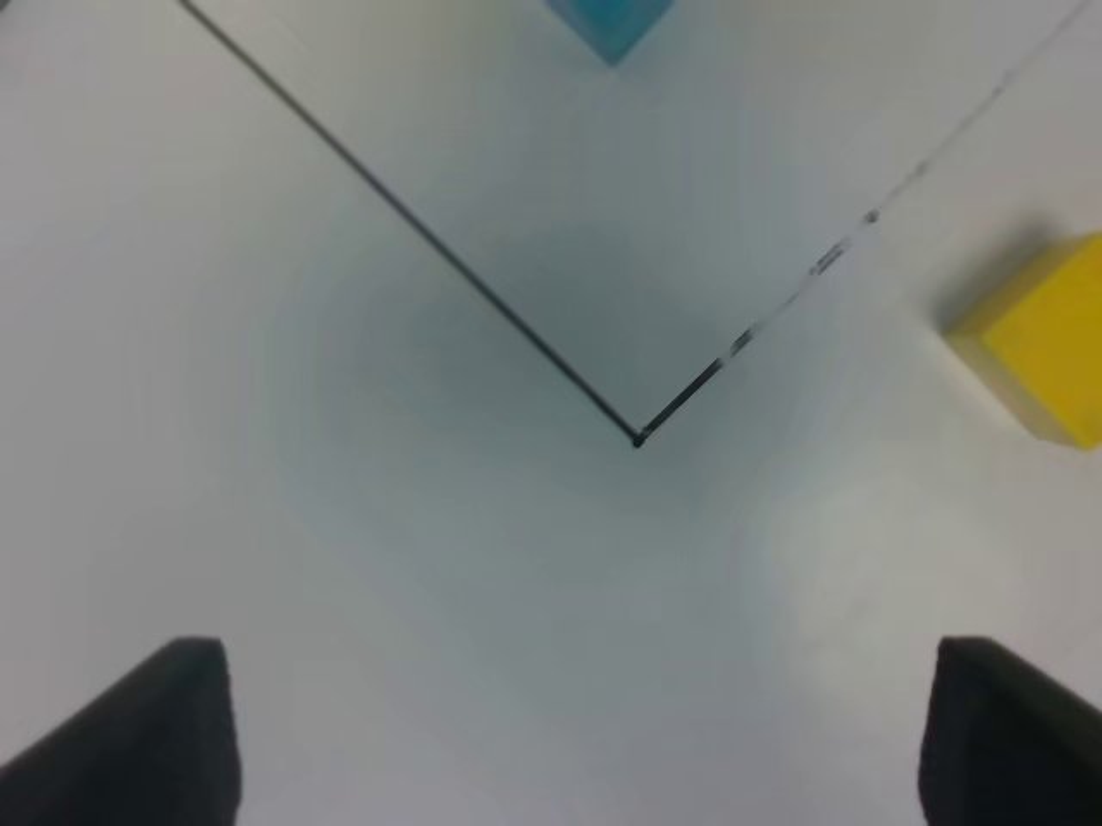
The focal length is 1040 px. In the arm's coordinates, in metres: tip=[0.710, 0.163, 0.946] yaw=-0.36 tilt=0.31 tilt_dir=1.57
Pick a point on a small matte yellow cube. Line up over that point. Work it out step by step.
Small matte yellow cube: at (1030, 339)
Going straight down, the gripper lands at: (643, 440)
Error right in the picture ~ 0.101 m
Error up in the picture ~ 0.032 m
Picture right, in the arm's axes = (cos(yaw), sin(yaw)) = (cos(-0.36), sin(-0.36)) = (0.936, -0.352)
Picture up, in the arm's axes = (-sin(yaw), cos(yaw)) = (0.352, 0.936)
Move = error right * picture right + error up * picture up = 0.101 * (0.936, -0.352) + 0.032 * (0.352, 0.936) = (0.106, -0.006) m
Goal = tip + move = (0.710, 0.163) + (0.106, -0.006) = (0.816, 0.157) m
Length of the move = sqrt(0.106**2 + (-0.006)**2) = 0.106 m
Lined up before the move (within 0.02 m)? 0.106 >= 0.02, so no
